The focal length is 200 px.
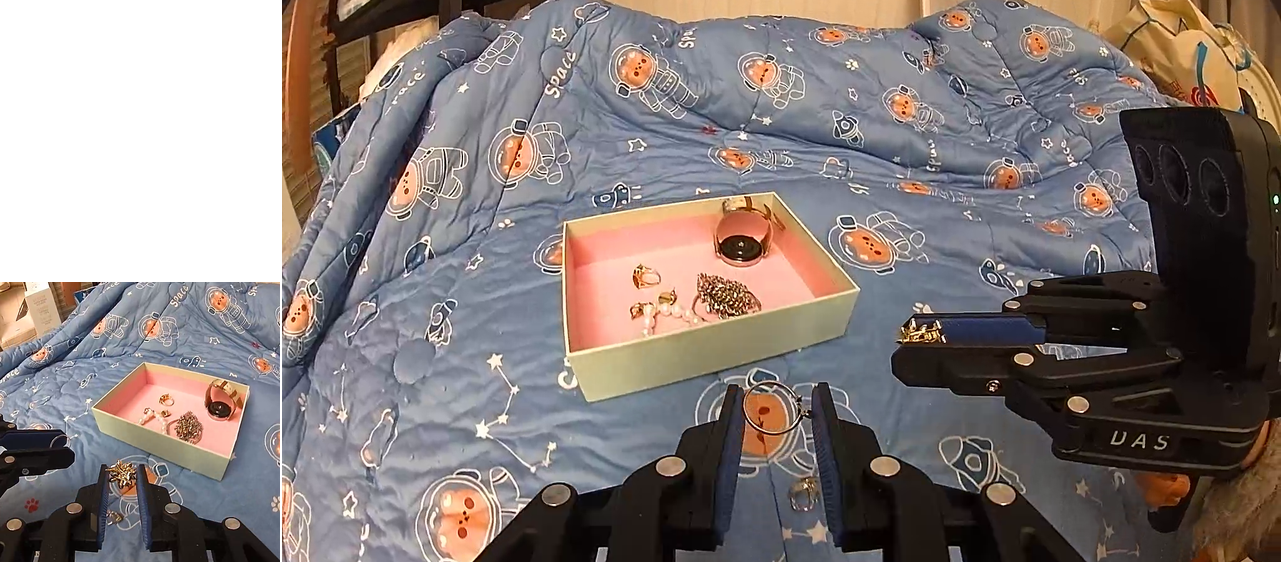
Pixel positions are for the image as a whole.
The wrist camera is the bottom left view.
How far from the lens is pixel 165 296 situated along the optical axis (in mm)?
429

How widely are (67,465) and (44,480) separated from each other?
5.39 inches

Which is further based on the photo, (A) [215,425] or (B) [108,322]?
(B) [108,322]

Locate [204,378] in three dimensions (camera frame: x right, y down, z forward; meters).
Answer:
(0.107, -0.071, 0.313)

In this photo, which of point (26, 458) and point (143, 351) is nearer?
point (26, 458)

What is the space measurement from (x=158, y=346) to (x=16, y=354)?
16.24 inches

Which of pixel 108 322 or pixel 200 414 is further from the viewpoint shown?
pixel 108 322

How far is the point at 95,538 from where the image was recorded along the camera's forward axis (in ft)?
0.21

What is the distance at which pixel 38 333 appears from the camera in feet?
2.28

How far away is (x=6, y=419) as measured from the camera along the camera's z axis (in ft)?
1.19

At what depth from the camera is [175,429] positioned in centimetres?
29.5

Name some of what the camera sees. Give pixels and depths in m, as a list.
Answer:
- watch [220, 401]: 0.314 m

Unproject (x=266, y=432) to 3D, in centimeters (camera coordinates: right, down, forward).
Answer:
(19.0, 1.7, 25.2)

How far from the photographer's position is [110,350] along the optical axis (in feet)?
1.66

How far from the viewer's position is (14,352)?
0.47 metres

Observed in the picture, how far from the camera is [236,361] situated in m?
0.40

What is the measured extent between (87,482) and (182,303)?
0.47 m

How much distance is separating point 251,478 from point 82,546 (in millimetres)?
219
